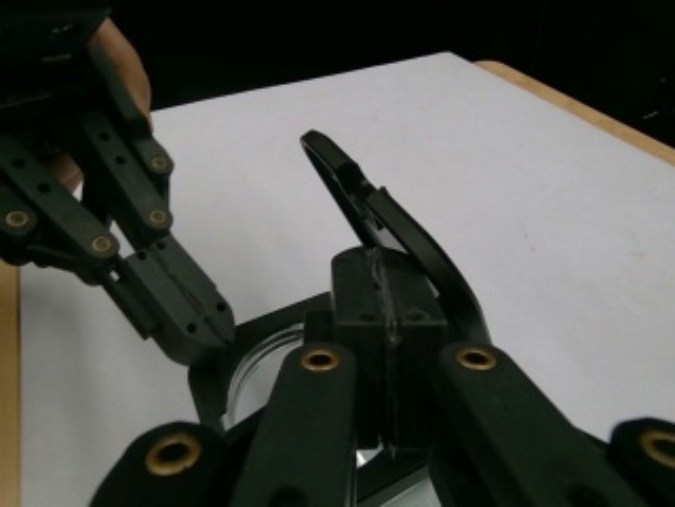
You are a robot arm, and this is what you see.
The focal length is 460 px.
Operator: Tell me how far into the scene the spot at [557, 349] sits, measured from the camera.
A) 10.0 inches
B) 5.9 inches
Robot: A
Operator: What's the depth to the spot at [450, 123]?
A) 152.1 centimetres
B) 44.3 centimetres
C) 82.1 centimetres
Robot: B
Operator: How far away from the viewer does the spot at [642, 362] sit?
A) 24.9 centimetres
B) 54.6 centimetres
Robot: A
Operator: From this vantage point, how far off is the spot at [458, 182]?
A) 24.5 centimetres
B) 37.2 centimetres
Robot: B
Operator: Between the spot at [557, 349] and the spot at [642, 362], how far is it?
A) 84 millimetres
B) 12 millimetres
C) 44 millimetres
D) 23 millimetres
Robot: C
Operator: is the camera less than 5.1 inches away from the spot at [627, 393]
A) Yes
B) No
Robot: B
